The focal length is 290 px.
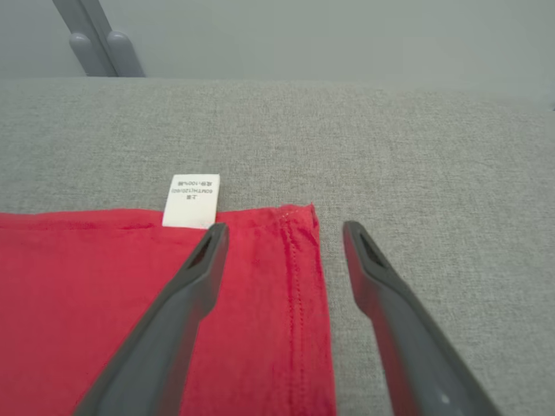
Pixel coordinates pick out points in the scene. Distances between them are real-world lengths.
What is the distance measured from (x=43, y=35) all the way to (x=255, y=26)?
0.373 metres

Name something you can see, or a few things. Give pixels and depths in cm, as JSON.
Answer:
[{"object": "white care label", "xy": [191, 200], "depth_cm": 15.1}]

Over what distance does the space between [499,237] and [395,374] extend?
5.85 inches

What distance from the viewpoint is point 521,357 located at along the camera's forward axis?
13.5 centimetres

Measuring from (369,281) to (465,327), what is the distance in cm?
9.7

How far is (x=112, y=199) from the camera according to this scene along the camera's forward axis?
162 millimetres

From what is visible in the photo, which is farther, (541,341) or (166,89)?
(166,89)

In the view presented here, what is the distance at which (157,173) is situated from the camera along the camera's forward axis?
0.173 m

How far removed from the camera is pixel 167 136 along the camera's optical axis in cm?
19.2

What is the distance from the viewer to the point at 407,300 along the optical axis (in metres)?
0.073

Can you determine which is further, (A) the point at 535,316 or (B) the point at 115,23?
(B) the point at 115,23

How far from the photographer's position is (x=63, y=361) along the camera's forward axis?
114mm

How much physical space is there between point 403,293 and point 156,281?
0.357 ft

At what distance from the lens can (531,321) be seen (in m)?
0.145

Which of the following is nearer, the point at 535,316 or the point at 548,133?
the point at 535,316

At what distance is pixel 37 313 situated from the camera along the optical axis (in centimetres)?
12.2

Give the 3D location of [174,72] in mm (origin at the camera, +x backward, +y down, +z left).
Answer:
(-546, -263, 199)

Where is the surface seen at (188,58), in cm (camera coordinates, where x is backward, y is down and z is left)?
(-52.3, -27.7, 16.5)
